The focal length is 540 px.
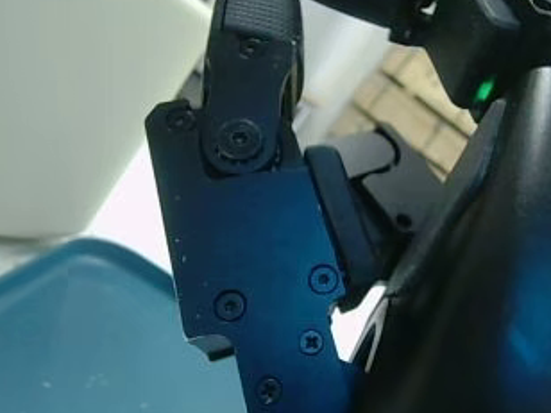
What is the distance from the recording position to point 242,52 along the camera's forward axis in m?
0.085

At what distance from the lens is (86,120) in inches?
11.55

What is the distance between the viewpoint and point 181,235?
8.1 centimetres

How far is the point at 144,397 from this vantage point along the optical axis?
26.1 cm

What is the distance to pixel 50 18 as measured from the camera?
24.9cm

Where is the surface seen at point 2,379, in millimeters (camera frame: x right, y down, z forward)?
(-104, 67, 230)

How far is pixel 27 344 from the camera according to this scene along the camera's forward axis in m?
0.252

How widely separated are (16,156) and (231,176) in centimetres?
23.1

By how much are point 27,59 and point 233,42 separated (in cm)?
20.1

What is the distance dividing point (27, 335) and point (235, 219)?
21.0cm

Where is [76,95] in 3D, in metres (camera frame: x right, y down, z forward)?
(-0.095, -0.054, 0.280)

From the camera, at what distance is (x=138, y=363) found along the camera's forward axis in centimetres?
27.8

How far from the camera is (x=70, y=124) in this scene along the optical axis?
0.290m

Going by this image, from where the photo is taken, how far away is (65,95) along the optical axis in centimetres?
27.7

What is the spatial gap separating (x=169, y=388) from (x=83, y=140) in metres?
0.134

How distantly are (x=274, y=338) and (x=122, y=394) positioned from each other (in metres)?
0.204

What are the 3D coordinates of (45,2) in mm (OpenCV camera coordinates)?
(-95, -86, 243)
